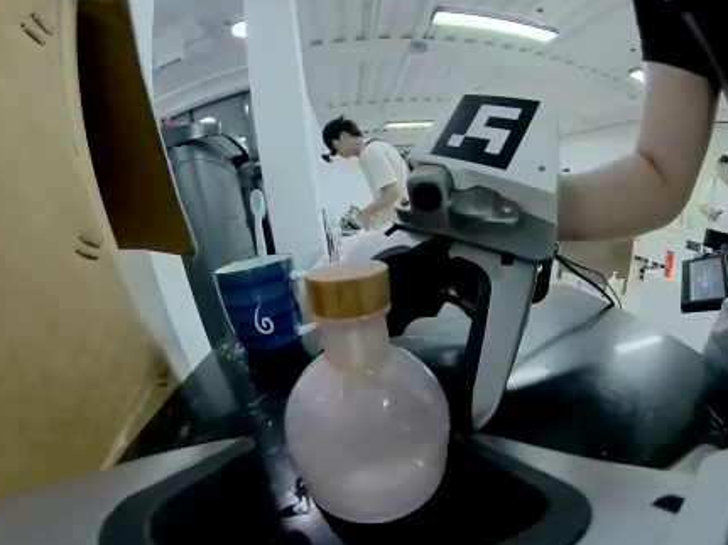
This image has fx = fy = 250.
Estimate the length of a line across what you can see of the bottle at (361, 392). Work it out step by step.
Physical span: about 6.8 cm
Endpoints: (291, 392), (443, 392)
Apparent span = 443 - 291 = 152 px
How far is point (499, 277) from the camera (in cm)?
11.9
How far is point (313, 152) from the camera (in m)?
1.155
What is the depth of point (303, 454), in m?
0.101
